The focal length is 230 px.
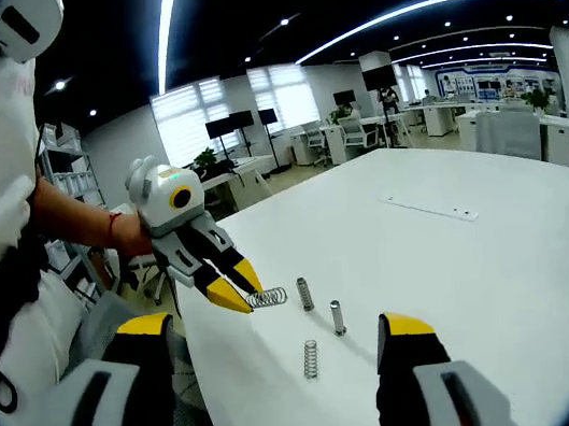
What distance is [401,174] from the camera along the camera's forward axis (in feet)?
2.484

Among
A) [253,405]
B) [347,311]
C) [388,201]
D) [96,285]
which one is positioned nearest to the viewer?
[253,405]

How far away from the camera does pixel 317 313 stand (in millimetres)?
325

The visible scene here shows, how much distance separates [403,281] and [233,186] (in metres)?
2.935

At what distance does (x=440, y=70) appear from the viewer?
206.01 inches

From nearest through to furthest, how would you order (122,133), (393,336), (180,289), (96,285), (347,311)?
(393,336)
(347,311)
(180,289)
(96,285)
(122,133)

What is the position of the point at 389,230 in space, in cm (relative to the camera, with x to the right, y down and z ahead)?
(23.5, 4.0, 46.7)

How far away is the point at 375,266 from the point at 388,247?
0.059m

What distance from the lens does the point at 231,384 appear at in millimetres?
234

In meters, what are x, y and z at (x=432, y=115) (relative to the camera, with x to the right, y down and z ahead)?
(3.601, -2.327, 4.244)

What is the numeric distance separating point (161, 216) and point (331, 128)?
4.108 m

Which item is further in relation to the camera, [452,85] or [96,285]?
[452,85]

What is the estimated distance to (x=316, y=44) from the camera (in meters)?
4.220

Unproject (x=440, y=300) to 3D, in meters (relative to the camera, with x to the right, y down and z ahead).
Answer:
(0.227, 0.127, 0.254)

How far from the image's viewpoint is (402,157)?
956mm

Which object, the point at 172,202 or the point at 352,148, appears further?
the point at 352,148

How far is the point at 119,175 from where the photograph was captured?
3614 mm

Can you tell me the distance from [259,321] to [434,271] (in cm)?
30.2

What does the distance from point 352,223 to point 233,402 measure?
469 mm

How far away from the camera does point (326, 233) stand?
546mm

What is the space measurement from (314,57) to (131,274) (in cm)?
603.4

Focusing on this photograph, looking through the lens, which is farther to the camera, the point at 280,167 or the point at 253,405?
the point at 280,167

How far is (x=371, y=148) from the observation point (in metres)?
3.782
